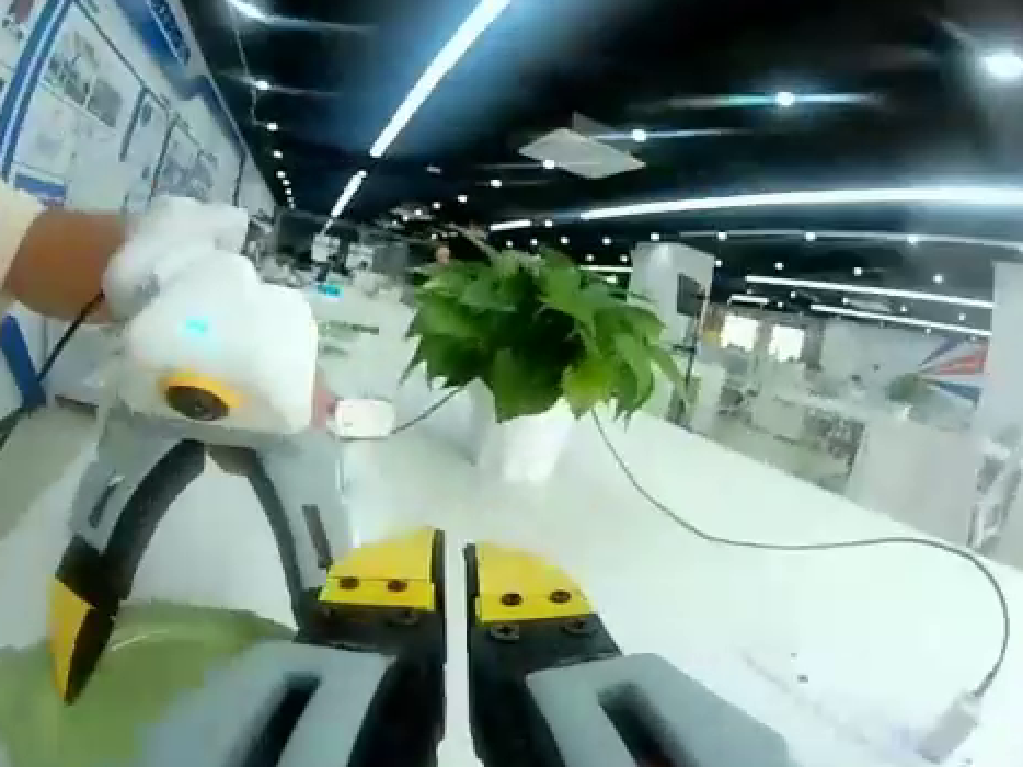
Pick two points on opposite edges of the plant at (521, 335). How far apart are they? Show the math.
Actual span ≈ 31.4 cm
Opposite edges: (413, 320), (669, 356)
Span in the image = √((669 - 413)² + (356 - 320)²) = 259 px
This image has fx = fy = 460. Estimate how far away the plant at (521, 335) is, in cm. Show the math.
Depth = focal length × actual span / span in the image = 460 × 31.4 / 259 = 55.8 cm
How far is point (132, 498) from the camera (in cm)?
12.8
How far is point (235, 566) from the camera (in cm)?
28.7
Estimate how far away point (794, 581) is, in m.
0.368
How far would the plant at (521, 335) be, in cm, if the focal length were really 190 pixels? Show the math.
Depth = focal length × actual span / span in the image = 190 × 31.4 / 259 = 23.0 cm
